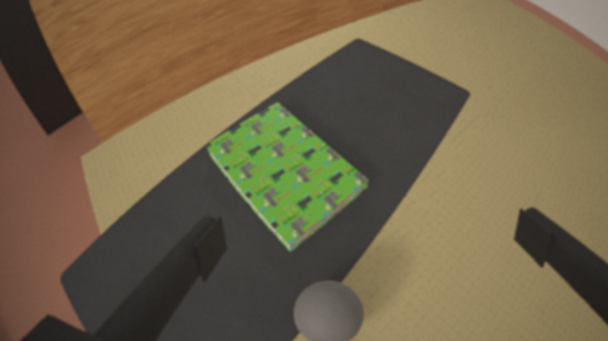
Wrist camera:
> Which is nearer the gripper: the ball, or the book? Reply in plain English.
My pick is the ball.
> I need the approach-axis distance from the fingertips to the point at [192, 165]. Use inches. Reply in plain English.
Still 11.1 inches.
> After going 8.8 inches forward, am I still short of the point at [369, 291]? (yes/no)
No
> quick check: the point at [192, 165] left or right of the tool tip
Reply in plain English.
left
